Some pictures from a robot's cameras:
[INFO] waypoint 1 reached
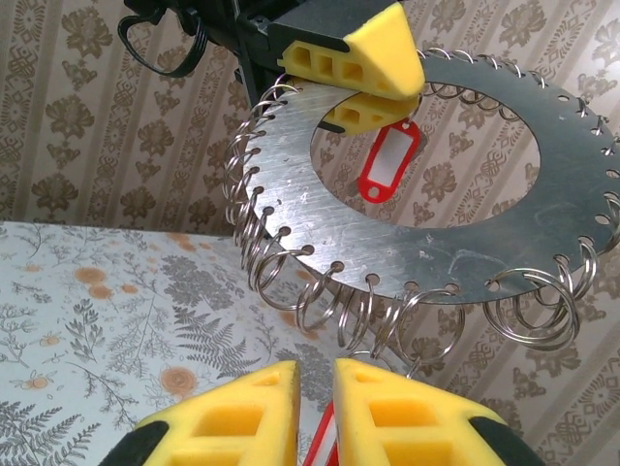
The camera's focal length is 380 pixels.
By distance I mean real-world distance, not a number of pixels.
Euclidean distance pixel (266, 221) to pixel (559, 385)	57.3 cm.
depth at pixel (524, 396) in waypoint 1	54.9 cm.
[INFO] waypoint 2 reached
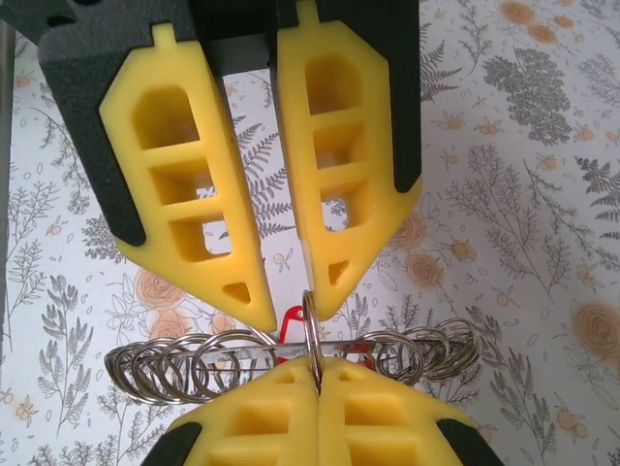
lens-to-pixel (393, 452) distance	5.8 cm.
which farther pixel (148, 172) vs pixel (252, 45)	Pixel (252, 45).
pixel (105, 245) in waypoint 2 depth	29.7 cm.
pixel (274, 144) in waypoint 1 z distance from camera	15.2 cm.
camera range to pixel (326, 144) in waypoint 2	8.2 cm.
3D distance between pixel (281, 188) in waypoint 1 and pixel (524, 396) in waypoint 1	58.1 cm.
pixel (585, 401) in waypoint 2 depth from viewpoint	26.8 cm.
